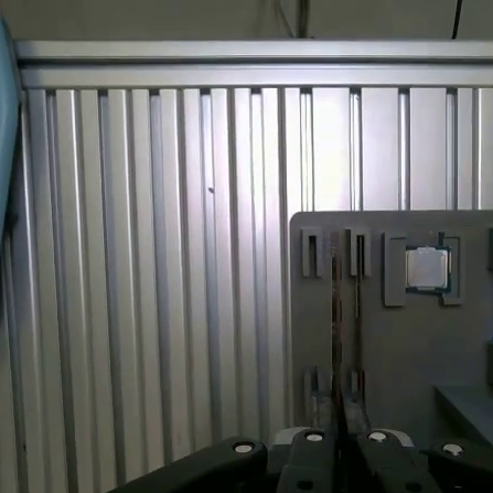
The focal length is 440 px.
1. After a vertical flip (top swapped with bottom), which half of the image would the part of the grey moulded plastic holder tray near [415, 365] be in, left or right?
Right
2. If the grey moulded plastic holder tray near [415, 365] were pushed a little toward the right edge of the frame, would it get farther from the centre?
Yes
